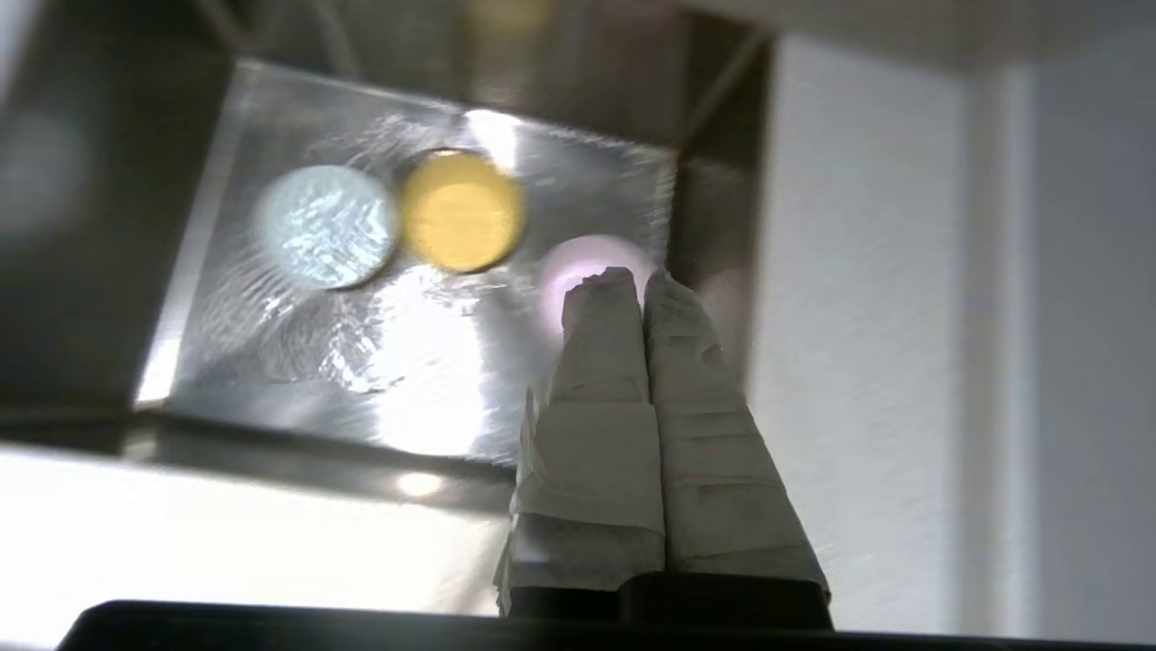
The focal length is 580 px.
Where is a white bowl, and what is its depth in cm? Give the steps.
Pixel: (327, 227)
Endpoints: (253, 237), (397, 216)
Apparent span = sqrt((397 - 253)^2 + (237 - 216)^2) = 146 px
Real span ≈ 13.7 cm
Distance = focal length * real span / apparent span = 580 * 13.7 / 146 = 54.4 cm
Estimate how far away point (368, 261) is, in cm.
57.1
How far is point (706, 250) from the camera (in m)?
0.540
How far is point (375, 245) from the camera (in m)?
0.573
